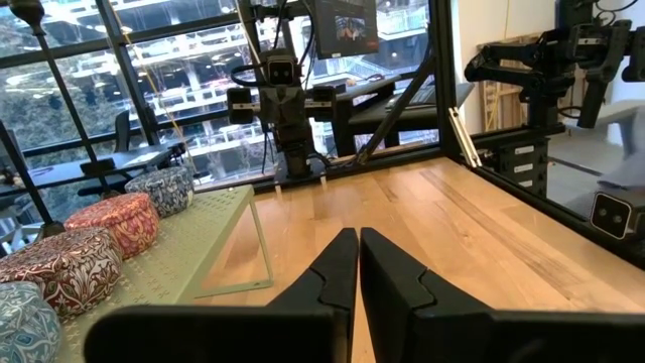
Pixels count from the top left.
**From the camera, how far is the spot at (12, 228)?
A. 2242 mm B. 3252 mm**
B

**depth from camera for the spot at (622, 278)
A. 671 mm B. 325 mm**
B

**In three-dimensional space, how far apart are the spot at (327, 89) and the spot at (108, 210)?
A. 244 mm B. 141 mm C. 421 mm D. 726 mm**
C

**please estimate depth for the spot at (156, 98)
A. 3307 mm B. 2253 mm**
A

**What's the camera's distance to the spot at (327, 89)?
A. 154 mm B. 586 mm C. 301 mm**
B

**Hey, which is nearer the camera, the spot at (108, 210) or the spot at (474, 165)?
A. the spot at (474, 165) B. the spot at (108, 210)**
B

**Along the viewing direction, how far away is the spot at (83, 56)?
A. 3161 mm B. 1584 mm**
A

